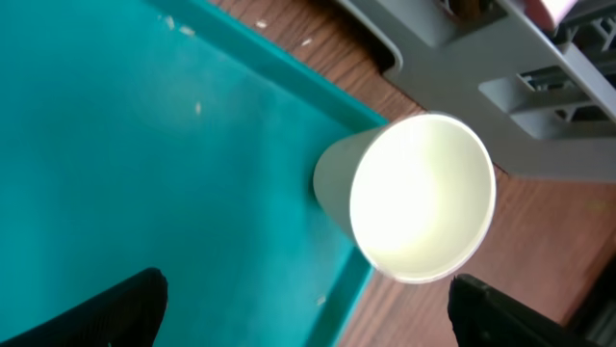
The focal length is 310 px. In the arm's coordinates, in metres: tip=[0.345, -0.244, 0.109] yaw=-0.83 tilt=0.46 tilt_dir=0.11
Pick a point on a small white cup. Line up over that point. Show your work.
Small white cup: at (435, 181)
Spot straight below the gripper: (259, 210)
Offset right in the image ≈ 0.075 m
Offset up in the image ≈ 0.026 m
Image right, in the arm's axes = (cos(yaw), sin(yaw)) = (cos(-0.83), sin(-0.83)) = (0.675, -0.738)
Image up, in the arm's axes = (-sin(yaw), cos(yaw)) = (0.738, 0.675)
Move = offset right · image right + offset up · image up = 0.075 · (0.675, -0.738) + 0.026 · (0.738, 0.675) = (0.070, -0.038) m
Goal = tip + move = (0.345, -0.244) + (0.070, -0.038) = (0.415, -0.282) m
Distance to move = √(0.070² + (-0.038)²) = 0.080 m
Already lined up (within 0.02 m)? 0.080 ≥ 0.02, so no
